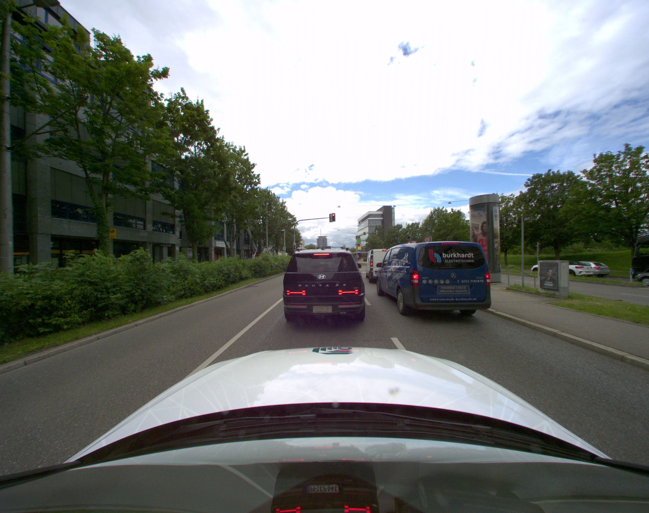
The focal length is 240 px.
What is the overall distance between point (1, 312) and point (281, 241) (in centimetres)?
4684

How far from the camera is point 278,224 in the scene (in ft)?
142

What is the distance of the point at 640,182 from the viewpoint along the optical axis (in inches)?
852

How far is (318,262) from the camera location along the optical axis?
700 cm

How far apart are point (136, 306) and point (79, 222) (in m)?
13.0

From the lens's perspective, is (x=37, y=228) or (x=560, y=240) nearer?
(x=37, y=228)

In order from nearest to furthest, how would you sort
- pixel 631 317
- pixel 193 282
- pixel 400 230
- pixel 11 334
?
pixel 11 334 → pixel 631 317 → pixel 193 282 → pixel 400 230

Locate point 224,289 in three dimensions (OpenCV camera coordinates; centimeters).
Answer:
(-524, 169, 1214)

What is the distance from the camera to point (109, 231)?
12275 millimetres

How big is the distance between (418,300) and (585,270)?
24478mm

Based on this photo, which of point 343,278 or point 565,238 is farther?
point 565,238

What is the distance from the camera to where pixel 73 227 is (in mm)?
14614

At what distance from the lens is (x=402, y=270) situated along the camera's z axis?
6.18 meters

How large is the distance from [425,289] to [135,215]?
22.9 metres

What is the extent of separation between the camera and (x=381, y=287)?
30.1 feet

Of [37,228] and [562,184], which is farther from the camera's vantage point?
[562,184]

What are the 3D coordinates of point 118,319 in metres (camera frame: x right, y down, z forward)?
(-5.36, 1.63, 6.19)

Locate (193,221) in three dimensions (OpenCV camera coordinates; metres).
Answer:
(-12.28, -2.97, 21.98)

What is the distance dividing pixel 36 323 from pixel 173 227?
21980 mm

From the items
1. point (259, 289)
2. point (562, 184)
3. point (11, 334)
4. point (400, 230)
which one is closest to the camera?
point (11, 334)

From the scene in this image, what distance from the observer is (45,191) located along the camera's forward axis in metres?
13.2

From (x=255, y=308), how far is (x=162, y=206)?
2081cm

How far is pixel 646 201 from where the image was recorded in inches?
774
